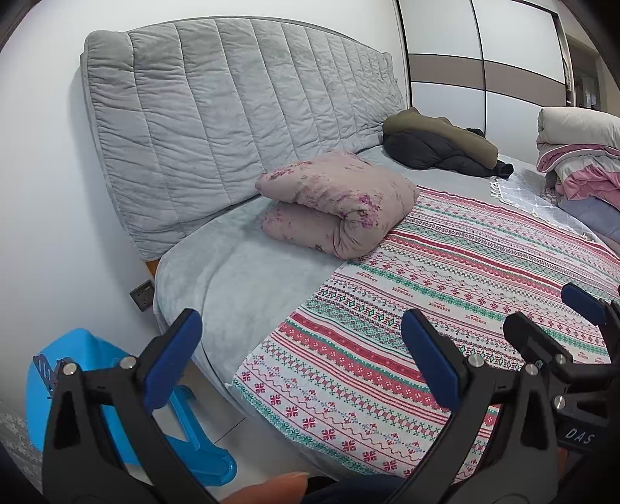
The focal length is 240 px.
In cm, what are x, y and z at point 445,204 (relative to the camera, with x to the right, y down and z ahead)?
(42.9, -11.8, 60.5)

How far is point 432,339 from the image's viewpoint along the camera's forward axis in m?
0.078

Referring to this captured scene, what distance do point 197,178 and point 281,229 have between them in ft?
0.771

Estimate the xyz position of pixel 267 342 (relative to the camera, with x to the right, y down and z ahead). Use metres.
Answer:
(-0.048, 0.144, 0.329)

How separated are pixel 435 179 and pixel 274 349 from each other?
80.3cm

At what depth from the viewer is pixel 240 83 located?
54.3 cm

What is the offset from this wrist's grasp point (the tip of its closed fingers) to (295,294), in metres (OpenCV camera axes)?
(-0.008, 0.052, 0.275)

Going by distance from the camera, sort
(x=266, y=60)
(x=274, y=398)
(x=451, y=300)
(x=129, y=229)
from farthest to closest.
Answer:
(x=266, y=60) → (x=129, y=229) → (x=451, y=300) → (x=274, y=398)

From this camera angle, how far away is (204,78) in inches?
18.48

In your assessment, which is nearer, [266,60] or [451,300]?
[451,300]

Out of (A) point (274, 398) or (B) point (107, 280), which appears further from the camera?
(B) point (107, 280)

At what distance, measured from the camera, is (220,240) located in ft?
1.724

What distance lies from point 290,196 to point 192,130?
295mm

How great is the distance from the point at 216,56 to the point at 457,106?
212.8 centimetres

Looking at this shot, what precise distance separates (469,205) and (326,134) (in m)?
0.557

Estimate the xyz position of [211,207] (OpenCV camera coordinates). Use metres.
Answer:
(-0.216, -0.089, 0.545)

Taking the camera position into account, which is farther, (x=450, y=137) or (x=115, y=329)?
(x=450, y=137)

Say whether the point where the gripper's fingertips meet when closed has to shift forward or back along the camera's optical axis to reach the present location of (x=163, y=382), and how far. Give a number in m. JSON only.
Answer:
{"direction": "back", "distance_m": 0.065}

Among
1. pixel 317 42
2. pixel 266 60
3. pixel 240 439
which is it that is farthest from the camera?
pixel 317 42

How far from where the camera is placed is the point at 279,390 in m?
0.267

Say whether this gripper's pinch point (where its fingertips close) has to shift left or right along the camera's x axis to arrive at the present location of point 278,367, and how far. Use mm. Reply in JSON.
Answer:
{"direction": "left", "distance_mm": 30}

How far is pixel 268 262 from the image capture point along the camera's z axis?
1.588 feet

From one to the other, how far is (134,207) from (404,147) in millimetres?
983

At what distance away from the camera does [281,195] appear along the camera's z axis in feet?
1.514

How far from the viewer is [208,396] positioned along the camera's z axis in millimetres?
622

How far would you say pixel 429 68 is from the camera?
150.4 centimetres

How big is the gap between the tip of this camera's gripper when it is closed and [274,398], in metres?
0.212
